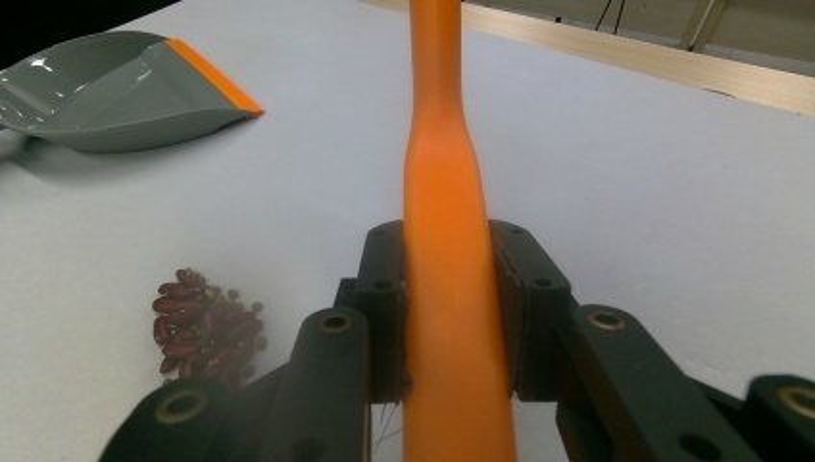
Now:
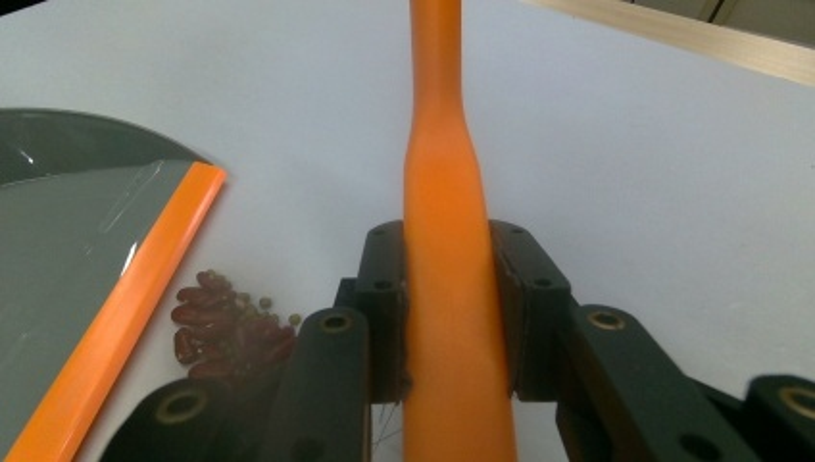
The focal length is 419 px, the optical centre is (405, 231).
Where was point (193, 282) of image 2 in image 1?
[172, 278]
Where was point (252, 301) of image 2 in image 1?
[222, 292]
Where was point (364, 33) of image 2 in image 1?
[338, 64]
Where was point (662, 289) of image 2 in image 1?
[579, 274]
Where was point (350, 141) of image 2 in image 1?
[318, 157]
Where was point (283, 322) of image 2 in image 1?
[247, 309]
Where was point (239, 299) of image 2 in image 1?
[209, 290]
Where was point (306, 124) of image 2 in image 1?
[280, 144]
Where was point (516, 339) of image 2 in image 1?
on the gripper
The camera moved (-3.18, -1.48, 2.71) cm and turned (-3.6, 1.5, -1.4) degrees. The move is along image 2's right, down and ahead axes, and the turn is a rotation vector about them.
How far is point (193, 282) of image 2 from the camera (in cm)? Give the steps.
In image 1: (172, 278)
Lens distortion: small
Without the rotation = (172, 278) rotated by (3.6, -1.5, 1.4) degrees = (158, 246)
Parallax in y = 246 − 282 = -36 px
Pixels from centre = 246 − 231 = 15 px
Depth = (focal length × move down − pixels from centre × move ahead) ÷ parallax = (419 × (-1.48) − 15 × 2.71) ÷ (-36) = (-620.12 − 40.65) ÷ (-36) = -660.77 ÷ (-36) = 18.4 cm
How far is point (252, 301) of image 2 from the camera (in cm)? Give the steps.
In image 1: (222, 292)
Lens distortion: small
Without the rotation = (222, 292) rotated by (3.6, -1.5, 1.4) degrees = (209, 261)
Parallax in x = 209 − 252 = -43 px
Pixels from centre = 209 − 405 = -196 px
Depth = (focal length × move right − pixels from centre × move ahead) ÷ parallax = (419 × (-3.18) − (-196) × 2.71) ÷ (-43) = (-1332.42 − (-531.16)) ÷ (-43) = -801.26 ÷ (-43) = 18.6 cm
